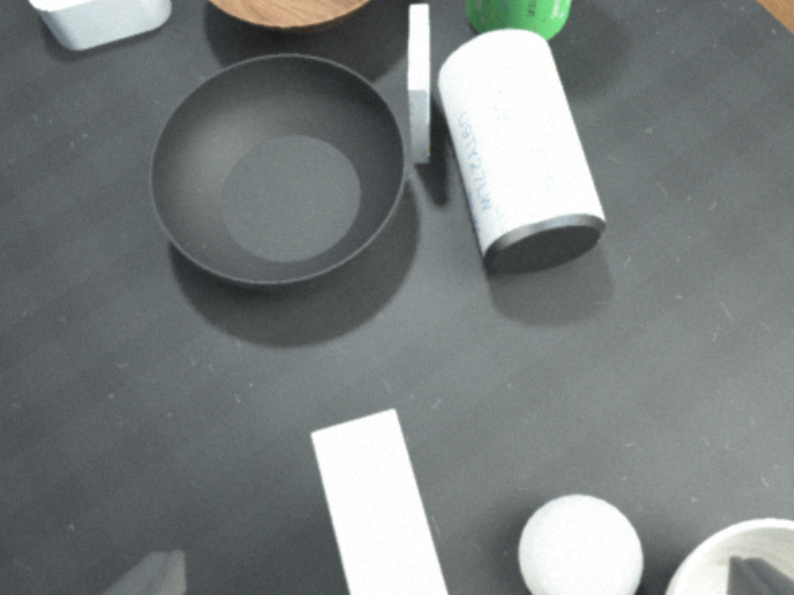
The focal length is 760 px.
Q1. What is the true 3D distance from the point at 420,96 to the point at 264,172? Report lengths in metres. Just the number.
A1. 0.12

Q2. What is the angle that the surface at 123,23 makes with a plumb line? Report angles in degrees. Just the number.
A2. 0

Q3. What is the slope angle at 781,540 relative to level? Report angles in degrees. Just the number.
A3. 79

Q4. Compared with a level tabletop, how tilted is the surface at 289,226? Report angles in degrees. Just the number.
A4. 0

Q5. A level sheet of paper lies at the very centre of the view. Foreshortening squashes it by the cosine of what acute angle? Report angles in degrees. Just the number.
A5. 20

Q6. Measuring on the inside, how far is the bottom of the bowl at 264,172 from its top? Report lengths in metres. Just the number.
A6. 0.04

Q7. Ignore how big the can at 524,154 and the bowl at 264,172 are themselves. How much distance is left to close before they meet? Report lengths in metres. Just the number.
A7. 0.03

